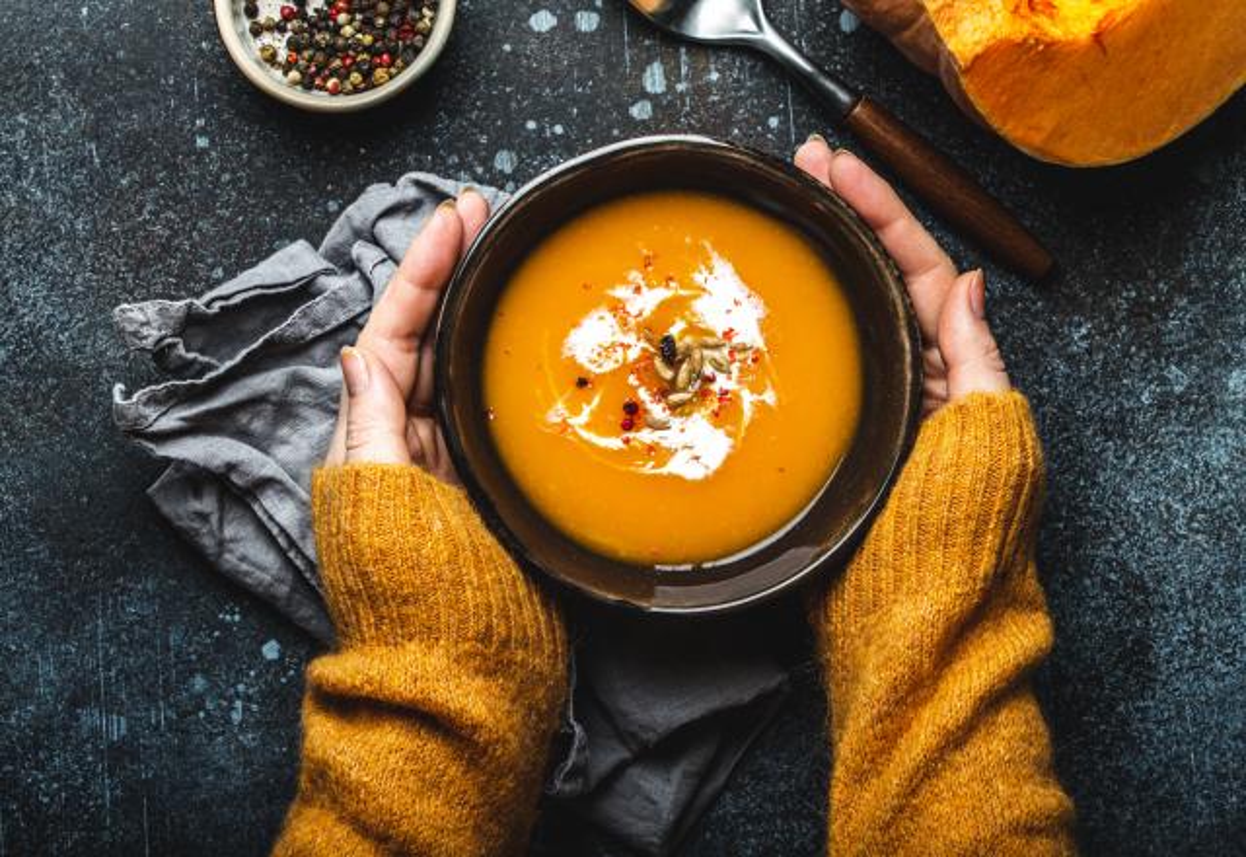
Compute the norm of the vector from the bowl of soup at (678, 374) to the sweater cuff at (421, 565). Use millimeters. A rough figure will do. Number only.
108
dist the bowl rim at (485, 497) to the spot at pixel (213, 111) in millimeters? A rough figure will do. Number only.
201
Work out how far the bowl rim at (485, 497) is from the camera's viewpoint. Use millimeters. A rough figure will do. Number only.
588
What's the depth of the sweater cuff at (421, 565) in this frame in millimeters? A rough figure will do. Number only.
596
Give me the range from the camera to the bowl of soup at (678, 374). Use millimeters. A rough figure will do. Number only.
591
